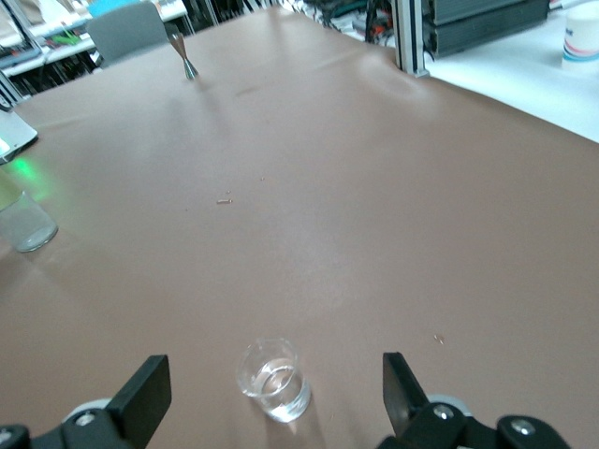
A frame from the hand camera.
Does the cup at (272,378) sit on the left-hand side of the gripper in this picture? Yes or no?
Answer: yes
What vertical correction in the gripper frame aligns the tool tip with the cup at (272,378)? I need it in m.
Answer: 0.100 m down
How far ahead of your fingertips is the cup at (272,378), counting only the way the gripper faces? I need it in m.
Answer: 0.159 m
